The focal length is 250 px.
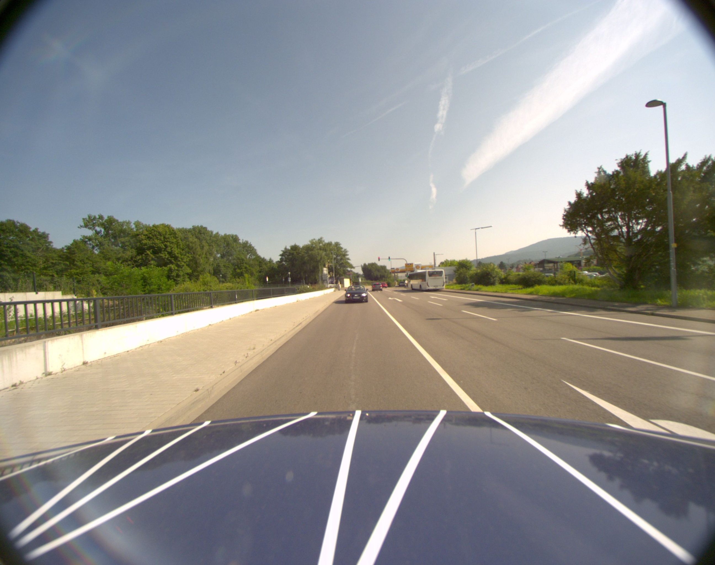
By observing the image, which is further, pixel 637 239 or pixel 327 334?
pixel 637 239

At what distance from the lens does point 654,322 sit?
8521 mm

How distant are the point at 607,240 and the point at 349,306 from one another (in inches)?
633

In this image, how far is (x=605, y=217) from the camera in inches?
620

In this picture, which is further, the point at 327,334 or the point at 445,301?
the point at 445,301

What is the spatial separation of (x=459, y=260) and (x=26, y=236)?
76.7 metres

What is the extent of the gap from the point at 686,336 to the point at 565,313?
4.58 metres

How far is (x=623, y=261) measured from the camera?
572 inches

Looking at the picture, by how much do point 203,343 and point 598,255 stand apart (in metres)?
22.6

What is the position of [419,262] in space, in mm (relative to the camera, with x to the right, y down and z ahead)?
(13213, -4992, 54866)

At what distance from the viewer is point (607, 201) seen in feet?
44.3

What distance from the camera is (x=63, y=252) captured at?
160 ft

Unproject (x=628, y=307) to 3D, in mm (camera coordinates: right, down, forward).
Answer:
(11801, 981, 10975)

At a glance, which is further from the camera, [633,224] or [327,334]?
[633,224]

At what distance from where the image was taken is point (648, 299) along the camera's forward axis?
11210 mm

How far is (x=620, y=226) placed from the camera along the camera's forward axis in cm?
1345

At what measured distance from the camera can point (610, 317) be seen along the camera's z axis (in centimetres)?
971

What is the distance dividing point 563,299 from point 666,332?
9203mm

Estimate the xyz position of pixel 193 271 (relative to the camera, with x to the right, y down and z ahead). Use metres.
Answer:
(-45.56, -3.66, 69.24)

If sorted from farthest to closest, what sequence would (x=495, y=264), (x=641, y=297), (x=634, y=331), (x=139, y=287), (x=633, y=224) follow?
(x=495, y=264), (x=139, y=287), (x=633, y=224), (x=641, y=297), (x=634, y=331)

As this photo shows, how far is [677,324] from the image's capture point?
803cm

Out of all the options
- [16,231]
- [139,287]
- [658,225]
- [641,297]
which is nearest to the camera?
[641,297]

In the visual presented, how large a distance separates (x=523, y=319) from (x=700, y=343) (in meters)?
4.33
